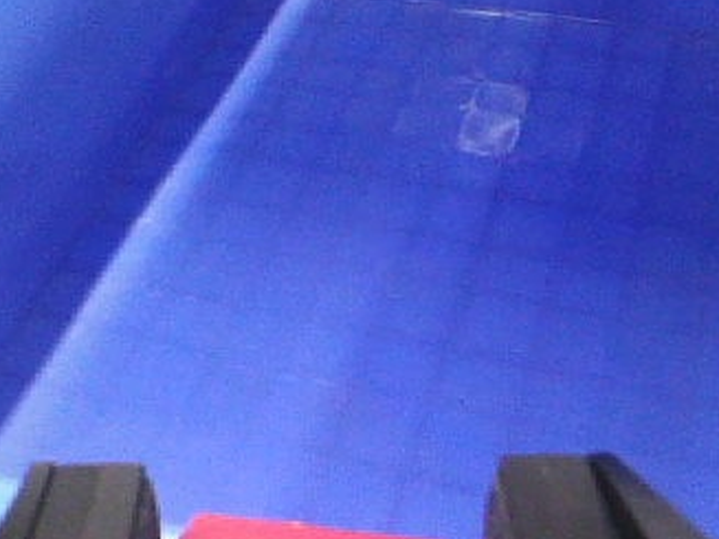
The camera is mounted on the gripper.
(1) What's the depth of the spot at (370, 317) in this frame? Answer in centimeters. No need to be exact.
Solution: 46 cm
(2) What's the depth of the spot at (198, 67) in this frame? Answer in centimeters. No need to be exact.
Solution: 59 cm
(3) What's the depth of the spot at (335, 454) in this frame? Answer in centimeters. No need to be exact.
Solution: 41 cm
(4) What's the depth of the spot at (322, 210) in this frame? Answer in centimeters. No need to be exact.
Solution: 51 cm
(5) What's the depth of the spot at (535, 260) in this frame? Answer in centimeters. No need to be exact.
Solution: 48 cm
(6) What's the depth of the spot at (117, 309) in this frame? Answer in centimeters. No need to be exact.
Solution: 47 cm
